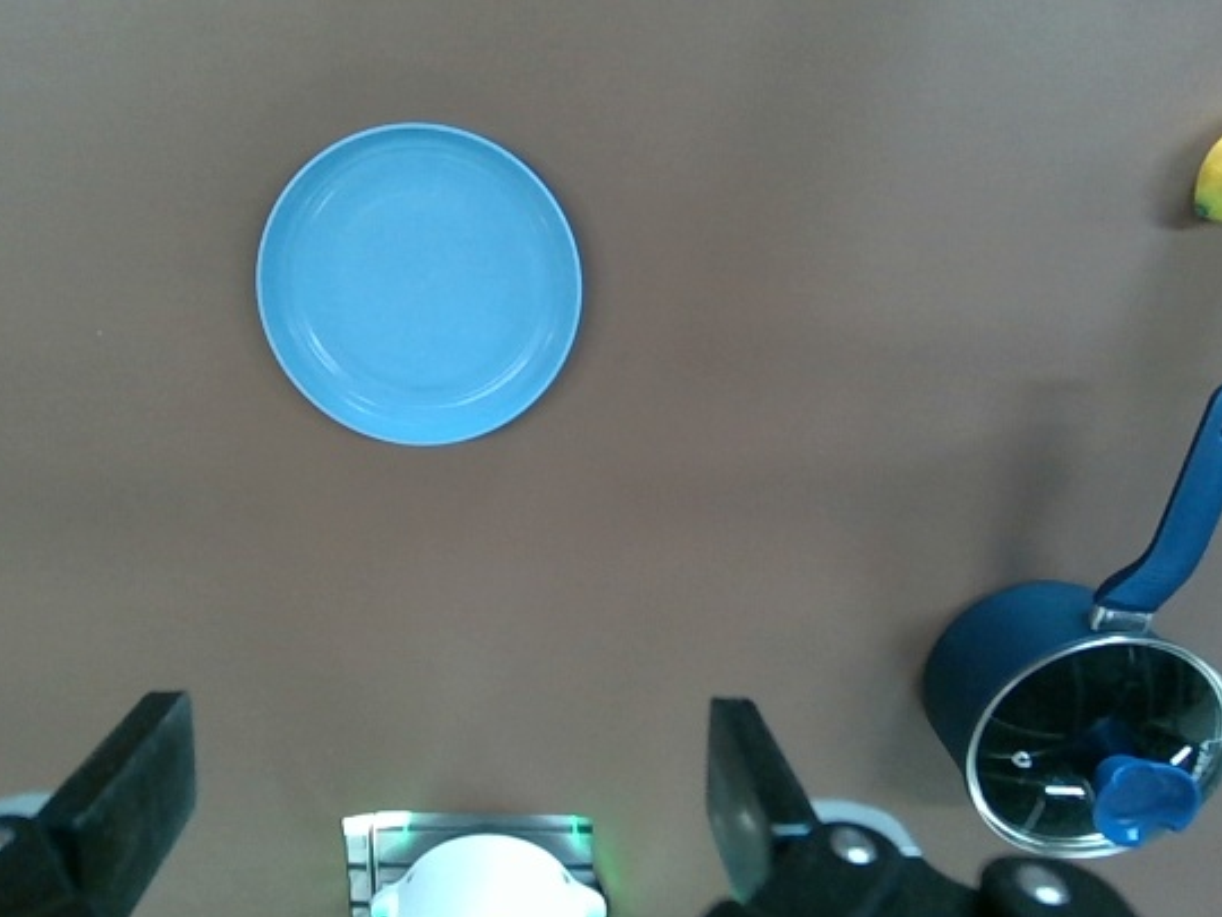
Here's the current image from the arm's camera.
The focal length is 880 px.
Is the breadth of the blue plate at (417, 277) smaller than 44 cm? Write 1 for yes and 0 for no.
1

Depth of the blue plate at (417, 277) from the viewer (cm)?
The distance from the camera to the blue plate at (417, 277) is 55.6 cm.

